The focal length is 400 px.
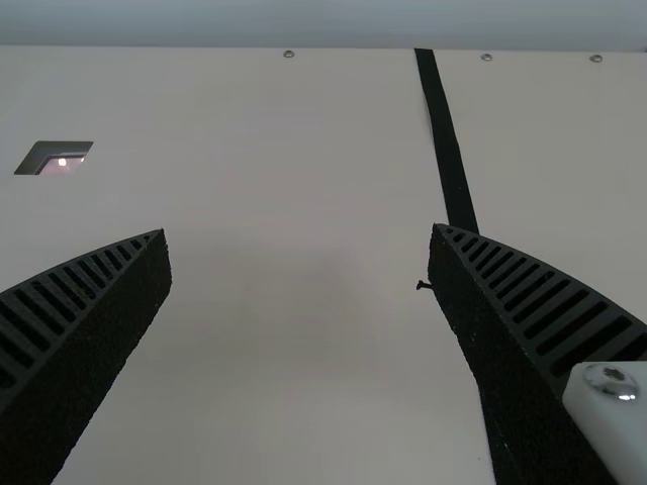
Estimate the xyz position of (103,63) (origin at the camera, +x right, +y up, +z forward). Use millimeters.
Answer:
(-287, 233, 511)

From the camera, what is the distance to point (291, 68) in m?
0.499

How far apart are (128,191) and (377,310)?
0.838 ft

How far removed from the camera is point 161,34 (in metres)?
0.562

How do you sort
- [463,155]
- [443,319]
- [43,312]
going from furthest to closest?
[463,155] > [443,319] > [43,312]

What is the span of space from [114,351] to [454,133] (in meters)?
0.399

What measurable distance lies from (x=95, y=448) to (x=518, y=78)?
1.813 ft

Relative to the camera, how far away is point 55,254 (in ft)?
1.078

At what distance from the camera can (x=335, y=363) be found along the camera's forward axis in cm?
27.1

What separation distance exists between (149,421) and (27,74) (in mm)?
487

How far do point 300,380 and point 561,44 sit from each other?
576 mm

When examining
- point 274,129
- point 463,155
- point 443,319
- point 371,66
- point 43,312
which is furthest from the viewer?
point 371,66

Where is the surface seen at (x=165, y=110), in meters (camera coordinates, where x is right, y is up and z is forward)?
(-0.180, 0.149, 0.448)

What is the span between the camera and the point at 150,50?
53.2cm

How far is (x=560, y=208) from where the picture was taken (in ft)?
1.159

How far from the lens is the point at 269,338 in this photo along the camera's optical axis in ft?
0.926

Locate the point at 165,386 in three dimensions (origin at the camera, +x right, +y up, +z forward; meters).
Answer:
(-0.106, -0.096, 0.263)

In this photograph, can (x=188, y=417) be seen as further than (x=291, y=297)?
No

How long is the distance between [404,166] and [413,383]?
210 millimetres

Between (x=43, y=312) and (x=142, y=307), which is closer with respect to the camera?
(x=43, y=312)

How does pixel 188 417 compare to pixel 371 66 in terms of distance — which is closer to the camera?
pixel 188 417

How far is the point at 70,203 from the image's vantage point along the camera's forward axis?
363 millimetres

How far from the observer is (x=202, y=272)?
0.317 m
